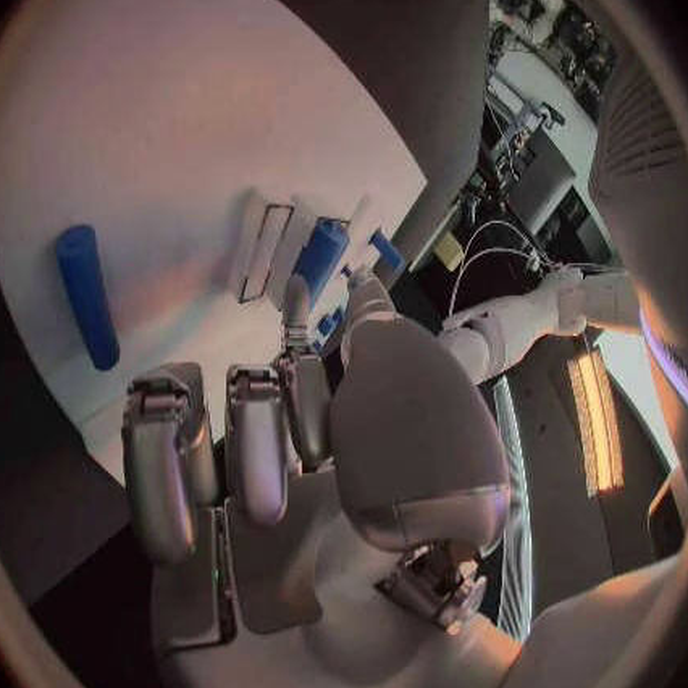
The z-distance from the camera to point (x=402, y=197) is 240 mm.
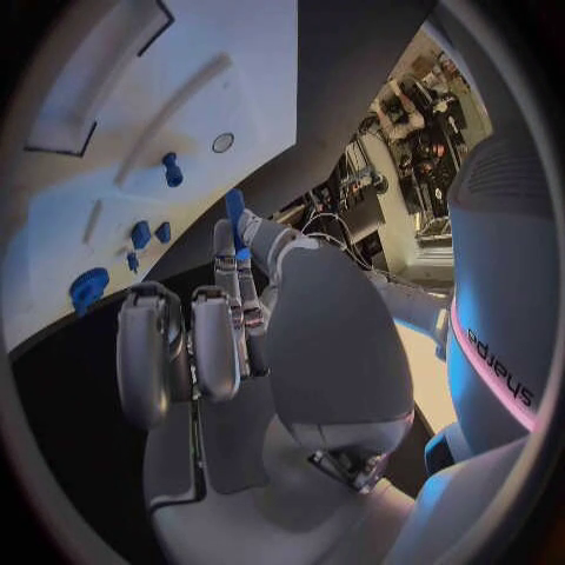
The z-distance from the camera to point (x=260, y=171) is 229 mm.
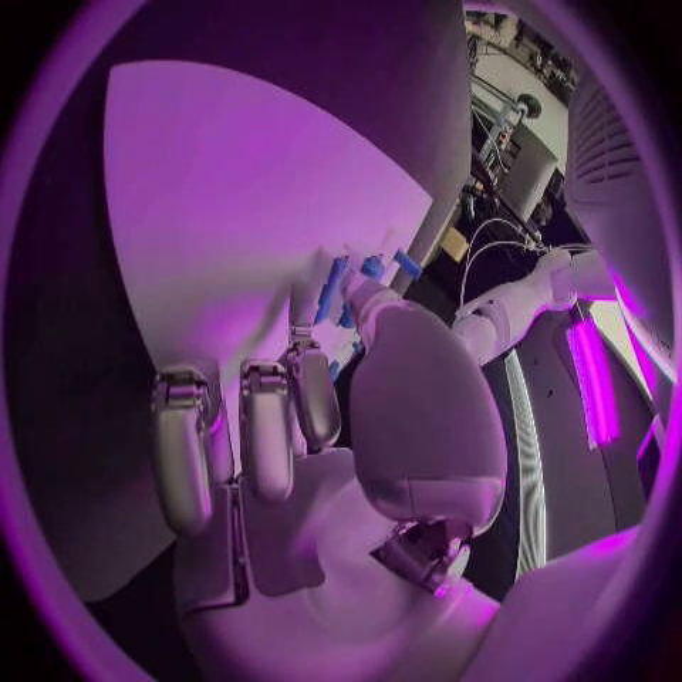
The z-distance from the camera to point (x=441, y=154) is 191 mm.
